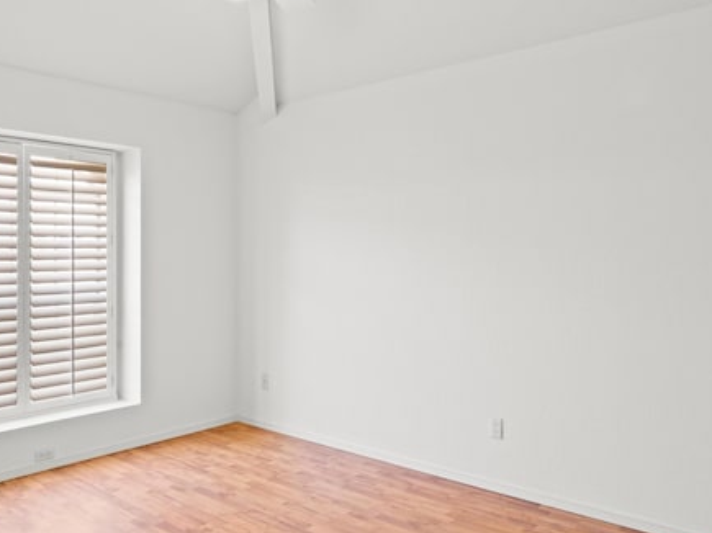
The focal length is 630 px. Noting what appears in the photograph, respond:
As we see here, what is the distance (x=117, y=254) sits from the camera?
4.60 meters

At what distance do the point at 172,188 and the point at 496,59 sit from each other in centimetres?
251

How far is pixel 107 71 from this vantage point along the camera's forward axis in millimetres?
4128

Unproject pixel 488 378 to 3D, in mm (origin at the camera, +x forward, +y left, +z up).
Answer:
(3737, -786, -667)

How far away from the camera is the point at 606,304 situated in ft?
10.8

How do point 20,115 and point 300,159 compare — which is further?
point 300,159

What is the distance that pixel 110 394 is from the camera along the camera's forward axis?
15.1ft

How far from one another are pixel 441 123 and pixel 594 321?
60.3 inches

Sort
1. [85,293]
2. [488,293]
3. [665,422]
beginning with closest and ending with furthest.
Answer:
[665,422], [488,293], [85,293]

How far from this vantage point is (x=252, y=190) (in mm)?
5076

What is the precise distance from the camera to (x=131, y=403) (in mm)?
4512

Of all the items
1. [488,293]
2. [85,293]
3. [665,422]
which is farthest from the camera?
[85,293]

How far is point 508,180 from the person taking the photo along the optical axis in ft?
12.0

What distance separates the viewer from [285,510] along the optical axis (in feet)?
11.0

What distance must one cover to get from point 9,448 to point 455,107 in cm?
349

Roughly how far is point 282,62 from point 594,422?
3.10 meters

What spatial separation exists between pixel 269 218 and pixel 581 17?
2.66 metres

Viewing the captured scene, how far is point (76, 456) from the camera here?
13.7 ft

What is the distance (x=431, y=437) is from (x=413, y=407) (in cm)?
22

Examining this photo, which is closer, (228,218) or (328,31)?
(328,31)

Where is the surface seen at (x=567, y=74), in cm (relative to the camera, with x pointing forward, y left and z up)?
(343, -114, 104)

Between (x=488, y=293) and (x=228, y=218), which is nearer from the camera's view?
(x=488, y=293)

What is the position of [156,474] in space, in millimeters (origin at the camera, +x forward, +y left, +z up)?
(3909, 1260, -1315)
